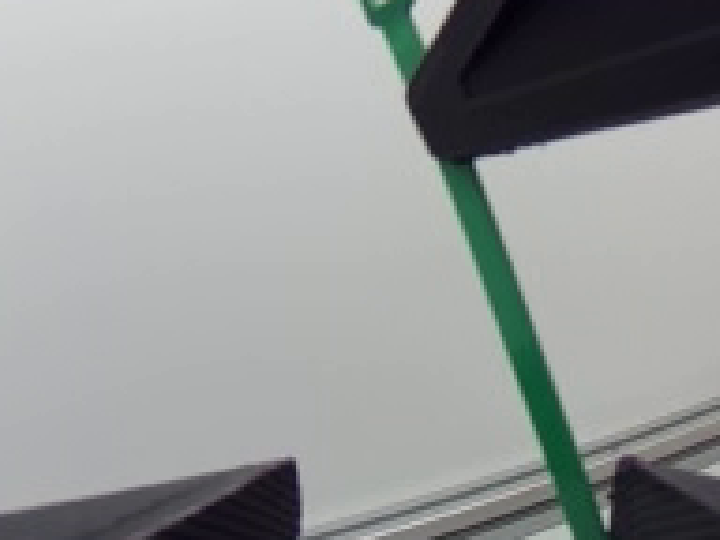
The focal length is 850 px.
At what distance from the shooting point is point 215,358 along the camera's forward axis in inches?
21.39

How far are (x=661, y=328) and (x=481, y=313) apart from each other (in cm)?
17.0

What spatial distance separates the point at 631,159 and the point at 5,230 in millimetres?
457

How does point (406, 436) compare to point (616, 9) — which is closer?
point (616, 9)

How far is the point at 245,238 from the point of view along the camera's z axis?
54.1cm

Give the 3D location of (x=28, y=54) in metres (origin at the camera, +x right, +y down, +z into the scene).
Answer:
(-0.204, -0.128, 0.478)

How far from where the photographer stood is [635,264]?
25.53 inches

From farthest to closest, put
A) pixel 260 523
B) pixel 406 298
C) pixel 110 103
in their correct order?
pixel 406 298
pixel 110 103
pixel 260 523

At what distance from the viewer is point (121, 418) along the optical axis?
20.71 inches

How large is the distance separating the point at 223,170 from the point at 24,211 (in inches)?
5.04

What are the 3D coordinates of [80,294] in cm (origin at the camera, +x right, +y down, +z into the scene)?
(-17.4, 1.6, 50.9)

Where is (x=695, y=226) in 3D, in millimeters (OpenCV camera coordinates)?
(277, -35, 664)

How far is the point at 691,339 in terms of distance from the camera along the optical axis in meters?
0.68

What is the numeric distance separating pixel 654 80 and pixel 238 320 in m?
0.48

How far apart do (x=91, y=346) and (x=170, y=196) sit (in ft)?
0.35

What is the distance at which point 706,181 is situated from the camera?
26.07 inches

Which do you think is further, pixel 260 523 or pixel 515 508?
pixel 515 508

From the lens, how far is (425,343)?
1.950 feet

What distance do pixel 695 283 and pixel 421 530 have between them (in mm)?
312

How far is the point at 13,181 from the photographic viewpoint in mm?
486

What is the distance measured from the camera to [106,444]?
52.4 cm

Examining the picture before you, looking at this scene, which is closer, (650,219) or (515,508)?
(515,508)

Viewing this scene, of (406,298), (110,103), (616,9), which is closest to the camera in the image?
(616,9)
